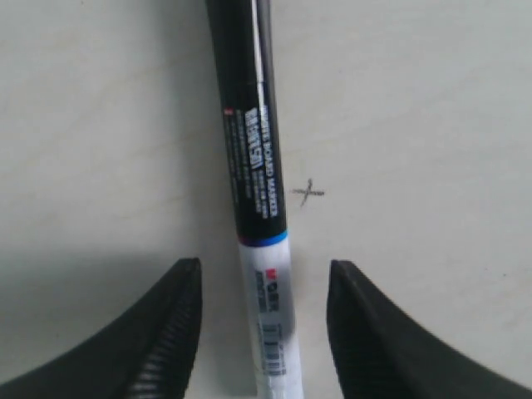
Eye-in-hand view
sideways offset of the small pencilled cross @ [309, 193] from fingertips:
1.2 centimeters to the right
TCP approach offset of the small pencilled cross @ [309, 193]:
1.5 centimeters
the small pencilled cross @ [309, 193] up/down offset (gripper frame):
2.5 centimeters up
